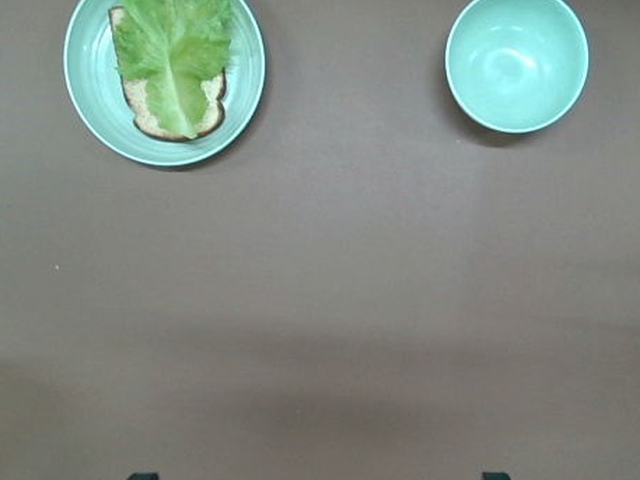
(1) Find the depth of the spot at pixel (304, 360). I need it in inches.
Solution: Approx. 22.8in.
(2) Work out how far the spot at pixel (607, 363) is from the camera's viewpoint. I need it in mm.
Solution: Approx. 558mm.
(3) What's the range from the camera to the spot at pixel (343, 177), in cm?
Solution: Approx. 57.3cm.
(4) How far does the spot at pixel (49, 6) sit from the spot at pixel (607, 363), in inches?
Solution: Approx. 27.4in.
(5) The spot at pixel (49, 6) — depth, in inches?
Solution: Approx. 23.3in.
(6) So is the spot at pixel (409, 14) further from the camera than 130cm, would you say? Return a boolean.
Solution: False
